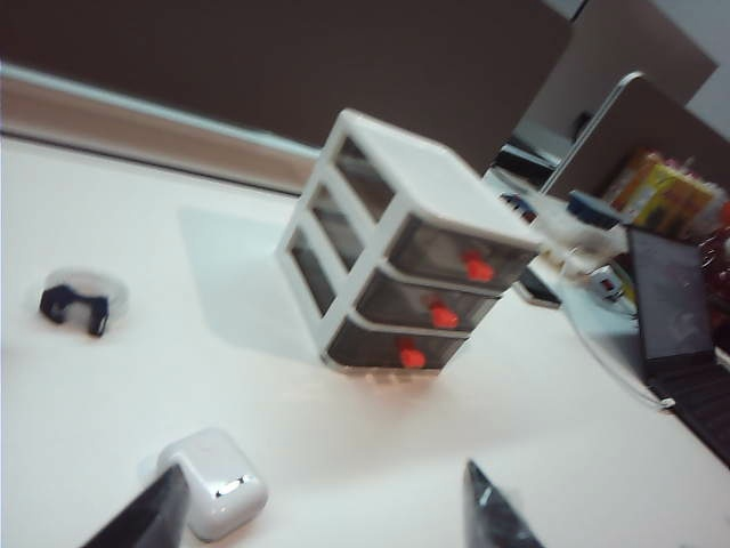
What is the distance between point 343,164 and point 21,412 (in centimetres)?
28.2

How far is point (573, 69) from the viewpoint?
119.5cm

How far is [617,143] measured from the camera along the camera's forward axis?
1.02m

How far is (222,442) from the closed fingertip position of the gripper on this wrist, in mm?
211

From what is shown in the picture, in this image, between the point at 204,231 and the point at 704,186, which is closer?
the point at 204,231

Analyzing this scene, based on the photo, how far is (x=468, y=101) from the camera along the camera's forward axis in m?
0.80

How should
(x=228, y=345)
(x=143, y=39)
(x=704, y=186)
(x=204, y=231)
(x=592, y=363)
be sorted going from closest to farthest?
(x=228, y=345)
(x=204, y=231)
(x=143, y=39)
(x=592, y=363)
(x=704, y=186)

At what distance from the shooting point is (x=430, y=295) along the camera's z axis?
0.39 meters

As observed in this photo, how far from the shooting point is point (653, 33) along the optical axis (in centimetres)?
121.7

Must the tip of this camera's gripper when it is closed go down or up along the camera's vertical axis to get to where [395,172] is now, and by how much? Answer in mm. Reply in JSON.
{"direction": "up", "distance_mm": 110}

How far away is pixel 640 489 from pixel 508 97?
593 millimetres

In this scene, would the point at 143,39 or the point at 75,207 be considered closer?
the point at 75,207

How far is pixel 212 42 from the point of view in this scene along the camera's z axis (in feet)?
1.96

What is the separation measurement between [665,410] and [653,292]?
16.9cm

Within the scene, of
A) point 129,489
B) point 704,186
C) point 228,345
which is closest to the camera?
point 129,489

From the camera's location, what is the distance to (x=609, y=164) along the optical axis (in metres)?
1.06

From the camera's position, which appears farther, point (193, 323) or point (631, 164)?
point (631, 164)

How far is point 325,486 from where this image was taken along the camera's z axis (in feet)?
1.05

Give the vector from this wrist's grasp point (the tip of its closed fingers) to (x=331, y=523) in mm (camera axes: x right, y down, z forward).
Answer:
(-16, 106, 206)

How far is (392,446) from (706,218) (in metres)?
0.96

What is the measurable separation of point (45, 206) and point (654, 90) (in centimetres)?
99.8

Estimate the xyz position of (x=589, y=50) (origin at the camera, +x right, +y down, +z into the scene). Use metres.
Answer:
(0.485, -0.508, 1.177)

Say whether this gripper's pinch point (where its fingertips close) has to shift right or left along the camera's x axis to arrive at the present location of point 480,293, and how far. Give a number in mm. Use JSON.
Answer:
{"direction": "right", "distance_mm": 94}

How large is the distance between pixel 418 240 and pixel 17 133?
37.7cm

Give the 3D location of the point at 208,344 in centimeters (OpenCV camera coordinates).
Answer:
(-11.8, 4.9, 36.7)

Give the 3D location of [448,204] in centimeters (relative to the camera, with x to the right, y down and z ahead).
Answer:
(5.2, -4.9, 36.0)

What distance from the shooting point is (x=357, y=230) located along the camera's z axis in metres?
0.39
